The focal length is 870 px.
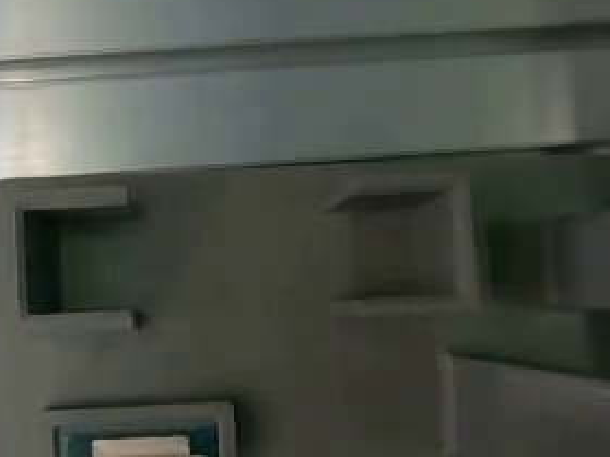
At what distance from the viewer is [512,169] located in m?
0.288

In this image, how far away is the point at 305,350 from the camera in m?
0.271

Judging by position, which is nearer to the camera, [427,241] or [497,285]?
[427,241]

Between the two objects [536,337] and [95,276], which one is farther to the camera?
[536,337]

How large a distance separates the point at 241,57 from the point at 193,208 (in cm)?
5.3

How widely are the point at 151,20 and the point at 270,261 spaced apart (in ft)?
0.284

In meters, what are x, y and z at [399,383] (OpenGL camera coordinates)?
(0.029, -0.049, -0.275)

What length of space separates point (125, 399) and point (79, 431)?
0.061 feet

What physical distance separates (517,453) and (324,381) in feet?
0.217

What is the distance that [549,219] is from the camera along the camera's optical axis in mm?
288

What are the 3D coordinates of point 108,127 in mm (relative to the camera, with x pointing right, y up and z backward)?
(-63, 32, -272)

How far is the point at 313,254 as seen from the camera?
0.273 metres

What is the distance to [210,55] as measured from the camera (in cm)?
28.1

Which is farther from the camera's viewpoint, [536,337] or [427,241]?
[536,337]

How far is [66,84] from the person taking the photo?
0.271 m

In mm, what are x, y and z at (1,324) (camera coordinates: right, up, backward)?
(-94, -30, -257)

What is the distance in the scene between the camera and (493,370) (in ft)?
0.792

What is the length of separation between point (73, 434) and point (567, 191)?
0.568ft

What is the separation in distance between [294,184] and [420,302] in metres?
0.060

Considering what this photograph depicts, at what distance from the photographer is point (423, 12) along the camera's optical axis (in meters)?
0.292

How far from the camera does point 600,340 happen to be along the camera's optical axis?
0.288 meters
